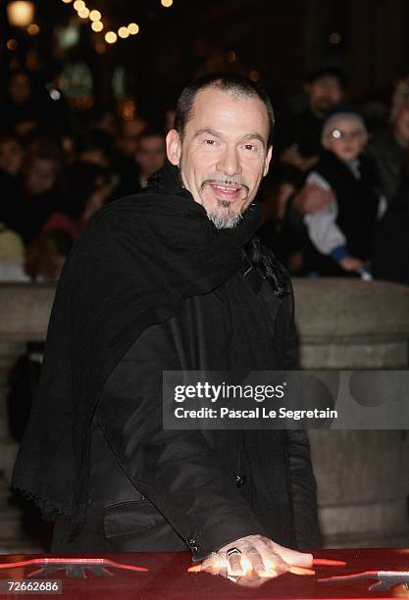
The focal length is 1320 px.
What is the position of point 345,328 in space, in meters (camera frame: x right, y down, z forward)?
(0.72, 0.15, 6.72)

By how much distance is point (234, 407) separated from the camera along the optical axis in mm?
3465

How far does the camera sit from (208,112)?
3.60 metres

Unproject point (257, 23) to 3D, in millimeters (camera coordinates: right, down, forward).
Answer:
(1443, -7548, 35969)

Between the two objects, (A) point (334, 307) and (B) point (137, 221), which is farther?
(A) point (334, 307)

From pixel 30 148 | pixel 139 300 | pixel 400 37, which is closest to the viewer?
pixel 139 300

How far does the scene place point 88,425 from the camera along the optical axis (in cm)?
333

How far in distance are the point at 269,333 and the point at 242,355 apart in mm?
173

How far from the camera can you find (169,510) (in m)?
3.13

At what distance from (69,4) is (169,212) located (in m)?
24.6

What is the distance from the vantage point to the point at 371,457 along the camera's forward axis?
6.81 m

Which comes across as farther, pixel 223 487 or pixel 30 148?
pixel 30 148

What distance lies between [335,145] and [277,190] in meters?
0.56

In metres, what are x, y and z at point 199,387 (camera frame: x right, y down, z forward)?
(-0.01, 0.23, 3.40)

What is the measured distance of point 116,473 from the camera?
3.40 meters

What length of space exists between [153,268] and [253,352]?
1.20ft

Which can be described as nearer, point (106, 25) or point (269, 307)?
point (269, 307)

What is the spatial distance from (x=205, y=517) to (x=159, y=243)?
0.81 m

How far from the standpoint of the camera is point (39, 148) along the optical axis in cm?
962

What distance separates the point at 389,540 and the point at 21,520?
1.91 m

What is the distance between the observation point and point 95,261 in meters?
3.46

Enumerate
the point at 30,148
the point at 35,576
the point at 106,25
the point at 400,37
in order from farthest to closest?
the point at 400,37
the point at 106,25
the point at 30,148
the point at 35,576

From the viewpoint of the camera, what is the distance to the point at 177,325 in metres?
3.46
